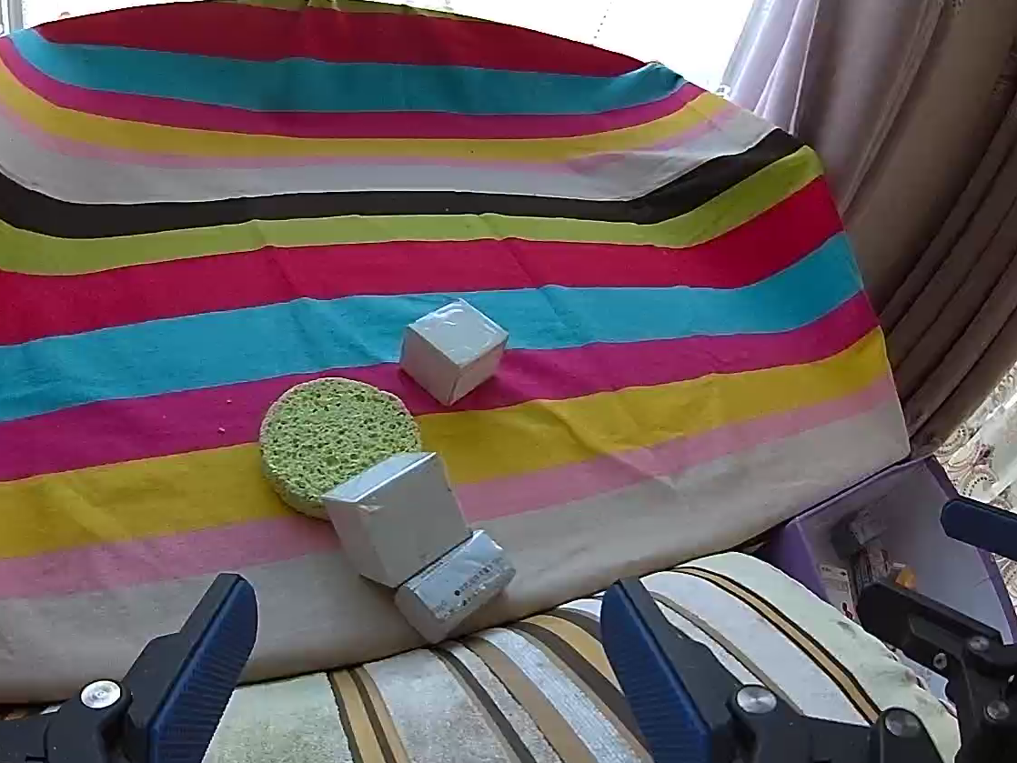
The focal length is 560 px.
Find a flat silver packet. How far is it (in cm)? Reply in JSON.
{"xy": [458, 590], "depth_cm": 21.6}
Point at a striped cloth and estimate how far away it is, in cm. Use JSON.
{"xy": [163, 313], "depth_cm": 31.8}
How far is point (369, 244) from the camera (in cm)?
40.2
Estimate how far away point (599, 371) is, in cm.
35.7
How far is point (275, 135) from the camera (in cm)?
50.1
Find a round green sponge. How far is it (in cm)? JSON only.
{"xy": [322, 445], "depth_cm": 26.2}
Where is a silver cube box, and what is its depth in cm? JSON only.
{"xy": [454, 349], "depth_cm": 29.2}
